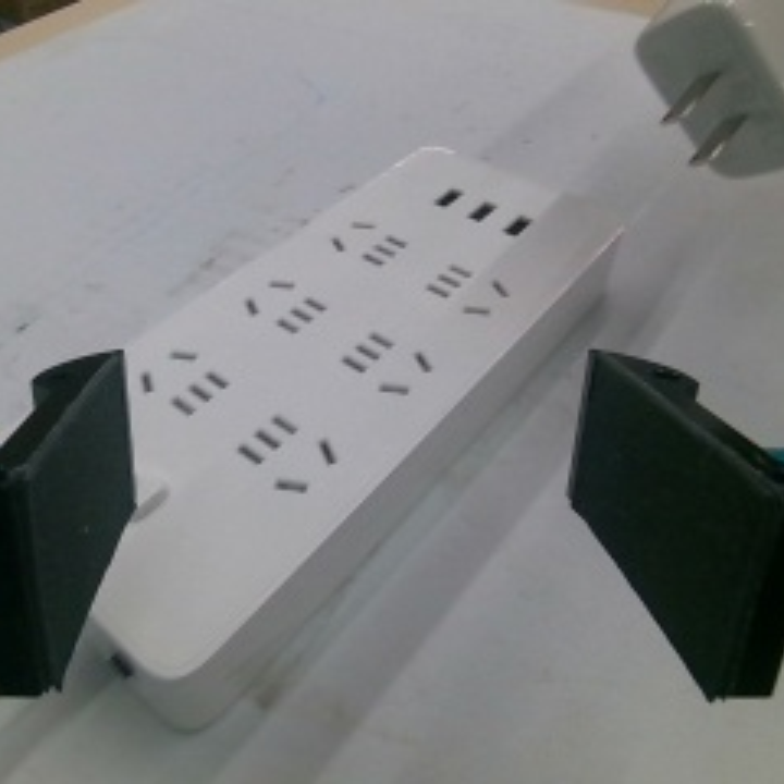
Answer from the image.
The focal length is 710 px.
(1) How wide is the white power strip seen at (318, 383), for grasping purposes in mm? No need to be exact.
Solution: 90
(2) Depth reading at the white power strip seen at (318, 383) in mm? No need to be exact.
Solution: 197
(3) What is the distance between the white plug adapter seen at (756, 73) and the white power strip seen at (318, 383), measured point to point in mm? No need to be exact.
Solution: 141
